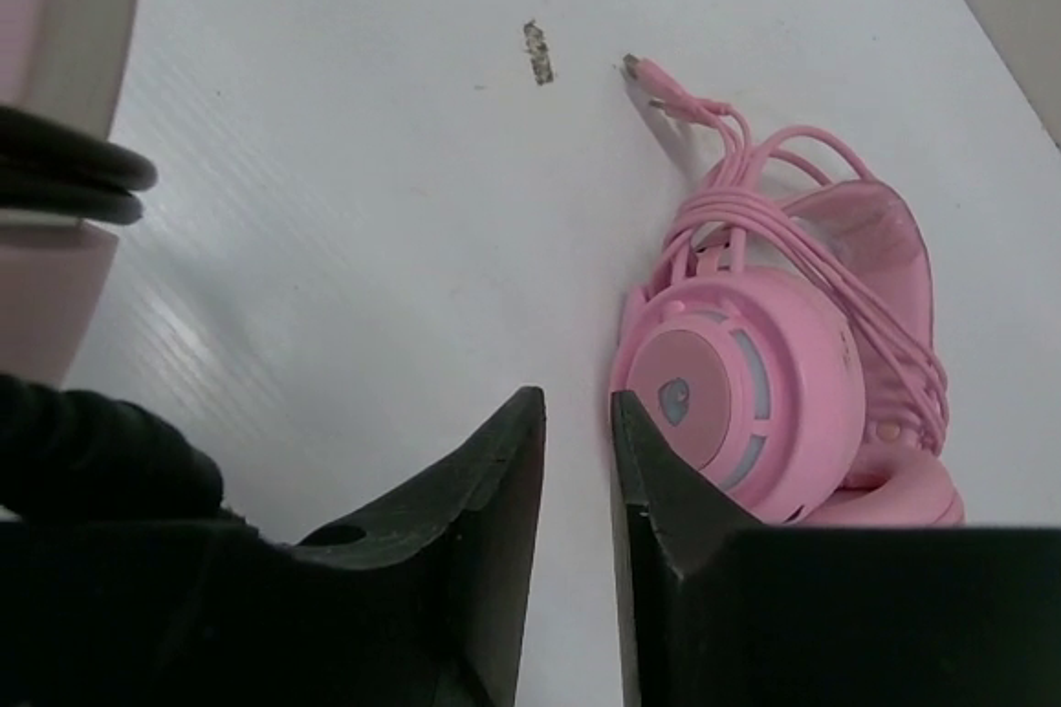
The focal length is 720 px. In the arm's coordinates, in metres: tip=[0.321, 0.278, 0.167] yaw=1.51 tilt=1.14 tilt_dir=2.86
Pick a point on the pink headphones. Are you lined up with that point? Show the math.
Pink headphones: pixel (792, 381)
Spot straight below the gripper: (423, 437)
Error right in the picture ≈ 0.101 m
Error up in the picture ≈ 0.017 m
Picture right, in the arm's axes = (cos(yaw), sin(yaw)) = (cos(1.51), sin(1.51)) = (0.061, 0.998)
Picture up, in the arm's axes = (-sin(yaw), cos(yaw)) = (-0.998, 0.061)
Move = error right * picture right + error up * picture up = 0.101 * (0.061, 0.998) + 0.017 * (-0.998, 0.061) = (-0.011, 0.102) m
New position = tip + move = (0.321, 0.278) + (-0.011, 0.102) = (0.310, 0.380) m
Length of the move = sqrt((-0.011)^2 + 0.102^2) = 0.103 m
Lined up (within 0.02 m)? 0.103 >= 0.02, so no
